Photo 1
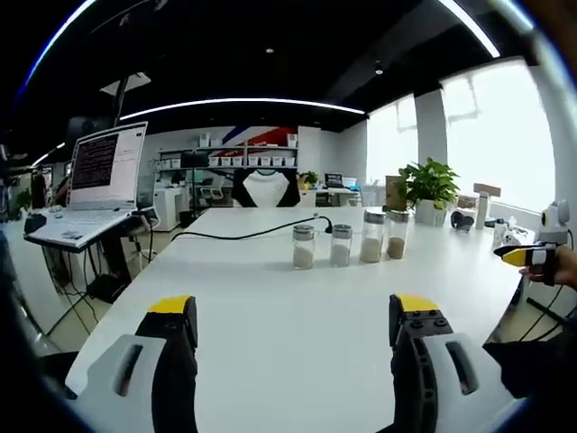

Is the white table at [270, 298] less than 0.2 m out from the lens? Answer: no
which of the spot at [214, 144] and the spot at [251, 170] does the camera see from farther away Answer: the spot at [214, 144]
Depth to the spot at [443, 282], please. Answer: 0.30 m
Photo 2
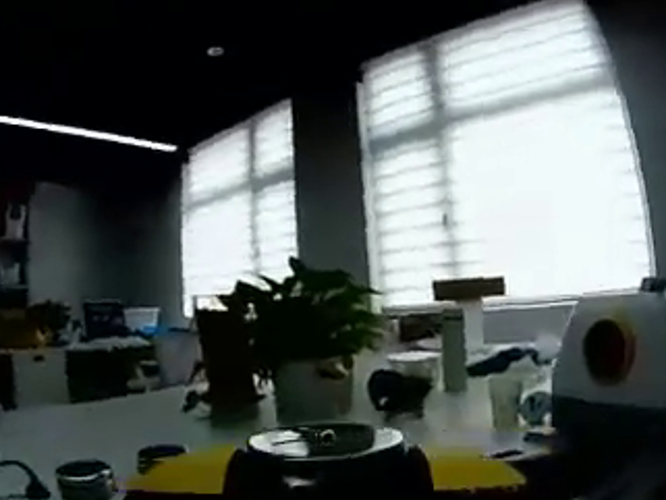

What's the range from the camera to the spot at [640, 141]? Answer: 1.69 m
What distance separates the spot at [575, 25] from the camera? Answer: 1.95 m
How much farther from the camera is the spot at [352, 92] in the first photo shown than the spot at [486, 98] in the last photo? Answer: 0.73 m
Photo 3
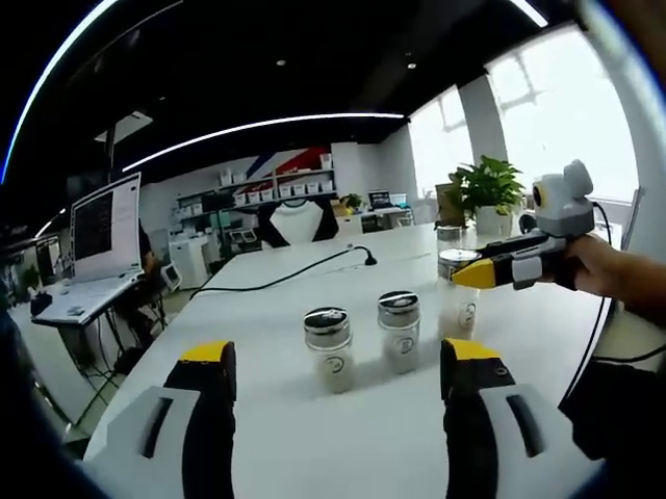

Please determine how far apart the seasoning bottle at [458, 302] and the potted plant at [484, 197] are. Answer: 0.83 m
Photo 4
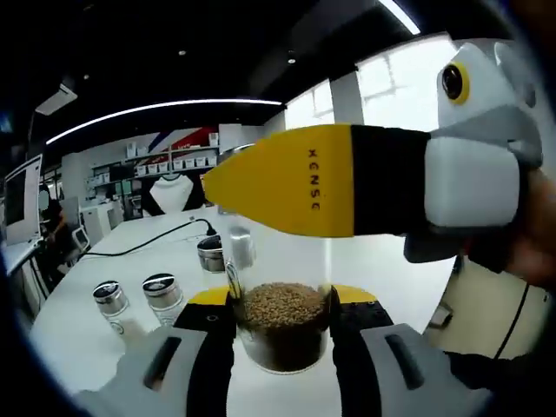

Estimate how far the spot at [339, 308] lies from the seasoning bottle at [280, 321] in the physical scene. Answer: 0.03 m
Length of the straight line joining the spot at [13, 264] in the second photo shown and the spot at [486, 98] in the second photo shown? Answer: 4.80 m
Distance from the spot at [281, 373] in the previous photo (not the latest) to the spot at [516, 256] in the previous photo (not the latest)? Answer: 0.29 m
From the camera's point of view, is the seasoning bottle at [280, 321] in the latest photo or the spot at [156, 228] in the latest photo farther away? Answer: the spot at [156, 228] in the latest photo
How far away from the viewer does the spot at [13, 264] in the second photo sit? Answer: 3.88 m
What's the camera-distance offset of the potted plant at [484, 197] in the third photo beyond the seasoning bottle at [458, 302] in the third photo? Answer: 0.59 m
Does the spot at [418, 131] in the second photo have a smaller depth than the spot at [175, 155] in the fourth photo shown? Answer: yes
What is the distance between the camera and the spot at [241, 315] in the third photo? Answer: 0.40 m
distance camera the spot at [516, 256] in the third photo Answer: 0.16 m
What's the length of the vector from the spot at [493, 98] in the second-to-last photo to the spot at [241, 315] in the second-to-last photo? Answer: 3.14 m
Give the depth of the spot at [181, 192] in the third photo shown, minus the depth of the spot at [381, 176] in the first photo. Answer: 0.59 m
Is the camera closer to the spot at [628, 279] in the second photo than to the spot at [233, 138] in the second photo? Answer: yes
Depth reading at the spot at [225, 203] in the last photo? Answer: 0.05 m
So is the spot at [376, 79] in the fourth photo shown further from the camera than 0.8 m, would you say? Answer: yes
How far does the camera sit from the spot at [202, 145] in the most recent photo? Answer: 4.57 m
